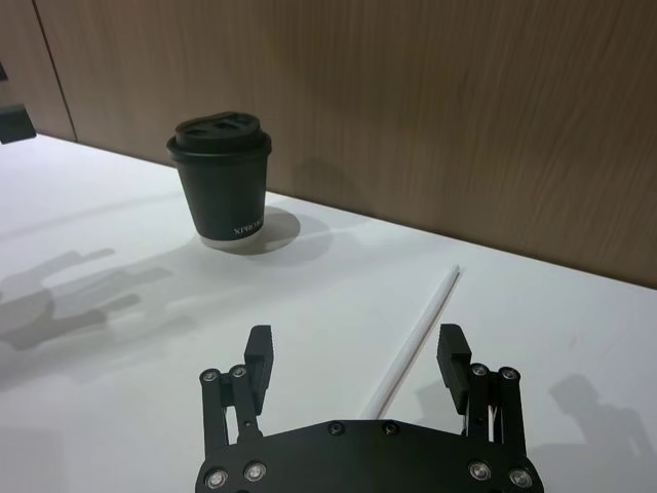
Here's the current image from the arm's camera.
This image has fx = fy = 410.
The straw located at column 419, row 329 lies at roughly 30.2 centimetres from the camera.
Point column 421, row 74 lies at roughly 34.6 centimetres from the camera.
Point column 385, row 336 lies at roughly 29.5 centimetres from the camera.
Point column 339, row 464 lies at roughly 10.4 centimetres from the camera.
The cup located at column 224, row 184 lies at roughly 33.2 centimetres from the camera.
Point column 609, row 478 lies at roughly 21.6 centimetres from the camera.
